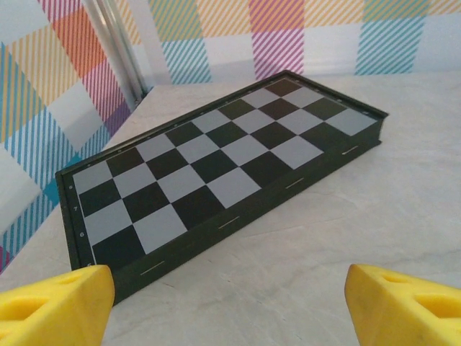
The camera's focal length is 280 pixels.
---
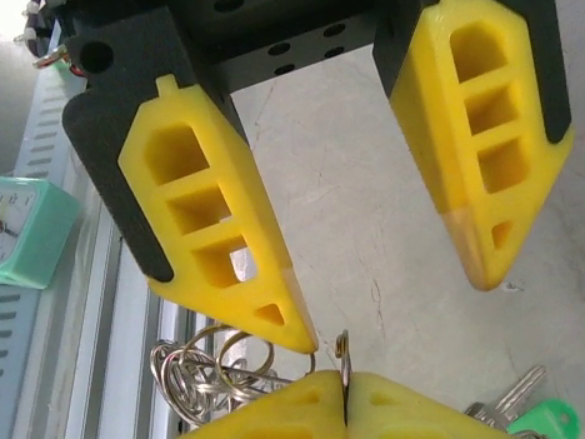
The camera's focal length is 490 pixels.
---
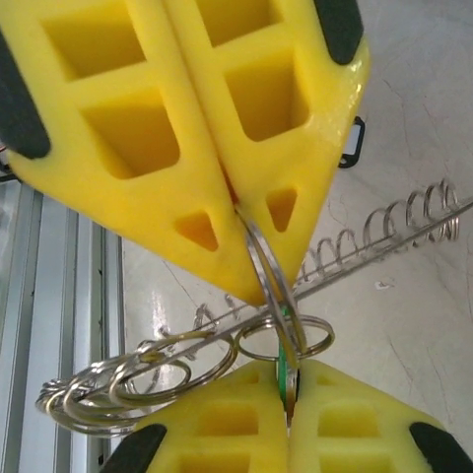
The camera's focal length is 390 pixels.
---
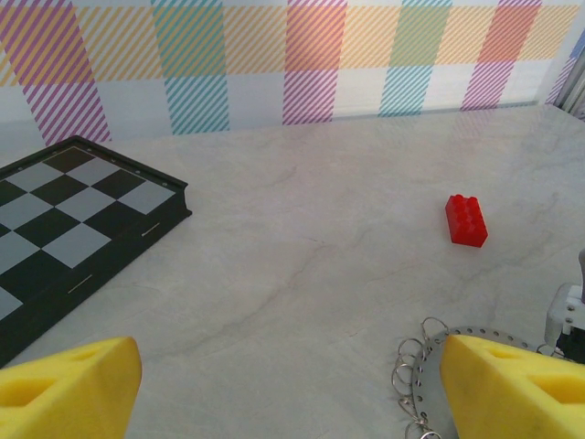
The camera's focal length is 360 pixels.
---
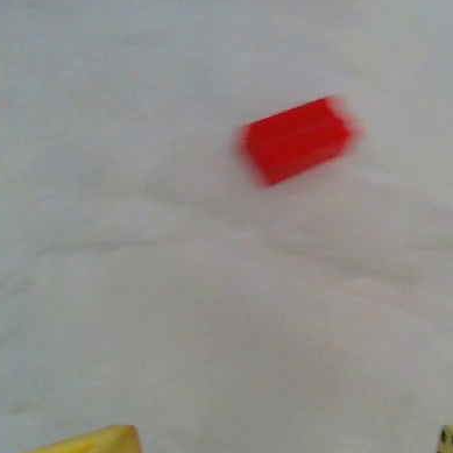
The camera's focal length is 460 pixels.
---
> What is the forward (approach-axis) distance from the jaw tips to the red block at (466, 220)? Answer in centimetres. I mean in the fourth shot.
28.4 cm.
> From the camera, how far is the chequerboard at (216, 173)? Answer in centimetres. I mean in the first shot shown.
29.5 cm.
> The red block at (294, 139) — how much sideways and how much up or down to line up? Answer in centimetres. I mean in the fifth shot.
Right 0.4 cm, up 2.9 cm.
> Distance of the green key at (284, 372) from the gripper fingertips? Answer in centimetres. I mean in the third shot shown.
1.9 cm.
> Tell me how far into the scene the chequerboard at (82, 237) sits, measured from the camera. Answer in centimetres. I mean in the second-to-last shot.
31.2 cm.
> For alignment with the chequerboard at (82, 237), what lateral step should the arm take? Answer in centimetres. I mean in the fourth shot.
Left 18.0 cm.
